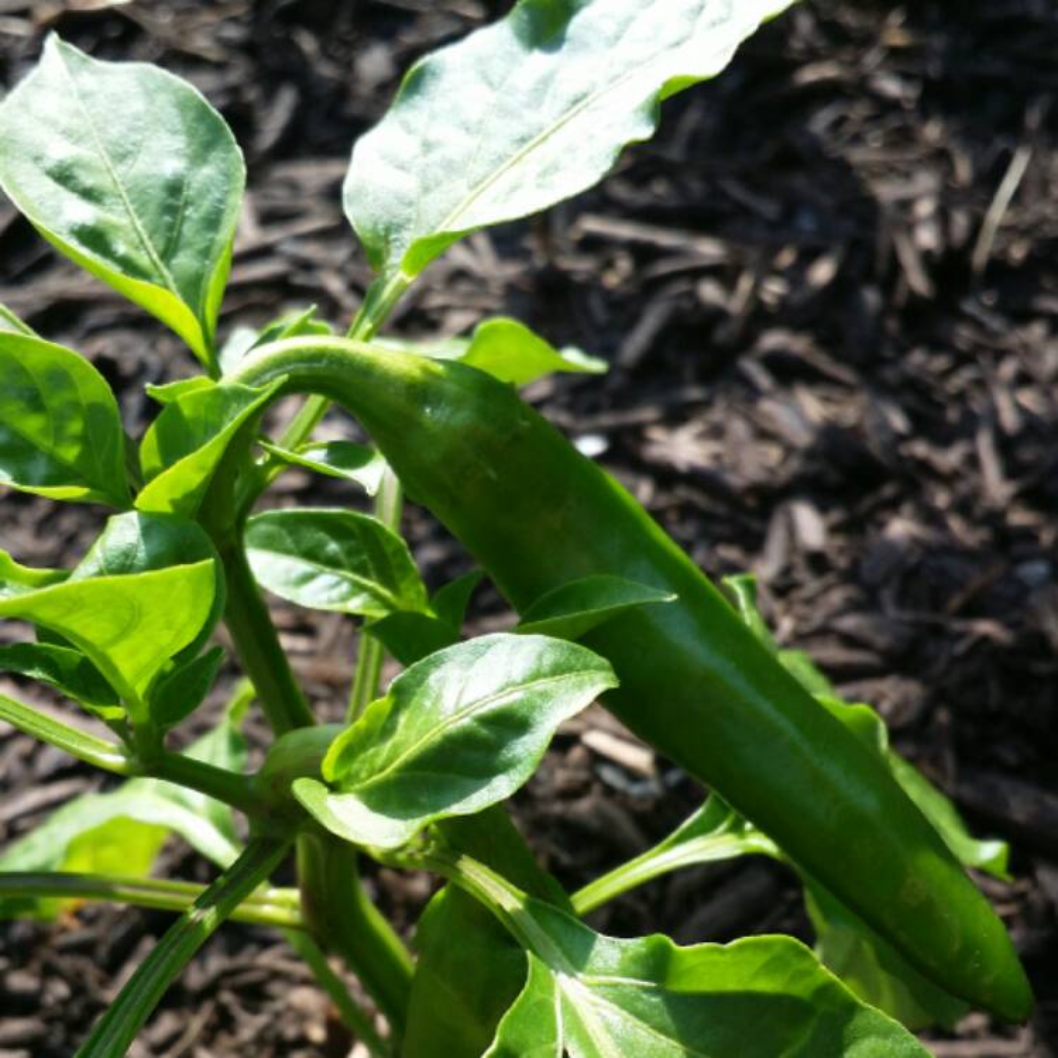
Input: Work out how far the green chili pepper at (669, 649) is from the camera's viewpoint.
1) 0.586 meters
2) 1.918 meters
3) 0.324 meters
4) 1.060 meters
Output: 3
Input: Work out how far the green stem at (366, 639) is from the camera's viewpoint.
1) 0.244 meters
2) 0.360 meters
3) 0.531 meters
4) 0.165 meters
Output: 2
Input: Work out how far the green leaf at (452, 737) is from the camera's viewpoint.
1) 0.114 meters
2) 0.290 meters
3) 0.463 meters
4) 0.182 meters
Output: 2
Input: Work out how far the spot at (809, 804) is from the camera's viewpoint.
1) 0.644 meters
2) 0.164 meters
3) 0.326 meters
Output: 3
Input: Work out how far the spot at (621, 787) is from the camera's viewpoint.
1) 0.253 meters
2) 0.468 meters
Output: 2
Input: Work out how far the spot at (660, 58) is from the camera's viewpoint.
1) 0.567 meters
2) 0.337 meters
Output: 2
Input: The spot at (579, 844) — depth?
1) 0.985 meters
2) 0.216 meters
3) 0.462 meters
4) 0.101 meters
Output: 3
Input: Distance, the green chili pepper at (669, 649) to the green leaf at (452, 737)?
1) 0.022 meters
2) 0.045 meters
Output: 2
